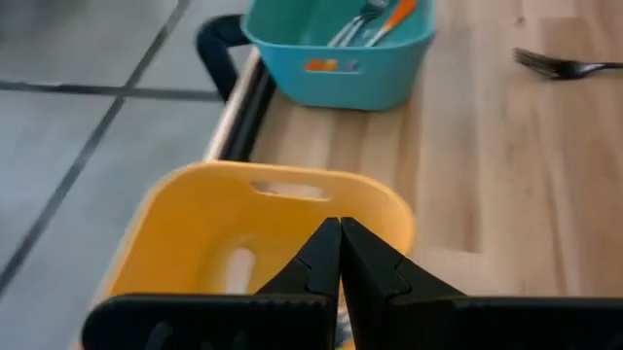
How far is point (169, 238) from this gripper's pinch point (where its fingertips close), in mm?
128

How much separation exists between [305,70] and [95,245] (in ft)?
4.80

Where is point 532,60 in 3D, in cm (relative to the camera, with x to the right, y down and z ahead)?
(19.5, -10.4, 27.7)

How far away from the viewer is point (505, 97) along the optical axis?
0.27 m

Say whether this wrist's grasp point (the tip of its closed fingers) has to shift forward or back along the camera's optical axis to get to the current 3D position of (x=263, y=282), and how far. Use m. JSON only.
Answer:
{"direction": "forward", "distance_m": 0.109}

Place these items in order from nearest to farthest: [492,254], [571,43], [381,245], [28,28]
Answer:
1. [381,245]
2. [492,254]
3. [571,43]
4. [28,28]

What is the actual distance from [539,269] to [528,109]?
0.435 ft

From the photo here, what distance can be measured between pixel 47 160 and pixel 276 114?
1.89 meters

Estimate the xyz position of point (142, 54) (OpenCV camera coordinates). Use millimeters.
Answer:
(-1062, -764, 1941)

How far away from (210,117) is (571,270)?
1590mm

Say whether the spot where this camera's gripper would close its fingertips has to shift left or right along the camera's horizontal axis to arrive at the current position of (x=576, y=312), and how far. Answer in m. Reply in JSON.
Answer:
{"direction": "right", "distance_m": 0.020}

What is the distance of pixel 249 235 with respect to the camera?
0.23m

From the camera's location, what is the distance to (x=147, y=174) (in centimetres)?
146.3

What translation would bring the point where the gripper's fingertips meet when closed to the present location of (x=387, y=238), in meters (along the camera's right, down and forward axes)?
(0.029, 0.013, 0.058)

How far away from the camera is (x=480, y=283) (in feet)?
0.66

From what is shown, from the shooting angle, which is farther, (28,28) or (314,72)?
(28,28)

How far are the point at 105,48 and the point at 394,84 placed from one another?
2.42 m

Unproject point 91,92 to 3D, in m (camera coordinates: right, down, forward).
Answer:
(-1.311, -0.501, 1.837)

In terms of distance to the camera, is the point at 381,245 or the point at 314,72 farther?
the point at 314,72

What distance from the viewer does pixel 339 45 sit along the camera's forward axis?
1.081 ft

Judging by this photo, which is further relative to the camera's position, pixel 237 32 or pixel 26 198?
pixel 26 198

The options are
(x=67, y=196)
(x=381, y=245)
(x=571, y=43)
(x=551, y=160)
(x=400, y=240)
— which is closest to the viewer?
(x=381, y=245)

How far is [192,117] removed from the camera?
160.4 cm

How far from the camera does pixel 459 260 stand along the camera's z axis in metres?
0.21

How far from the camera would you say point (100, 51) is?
2.04 metres

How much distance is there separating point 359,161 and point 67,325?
1.44 m

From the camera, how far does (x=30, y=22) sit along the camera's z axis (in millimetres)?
2395
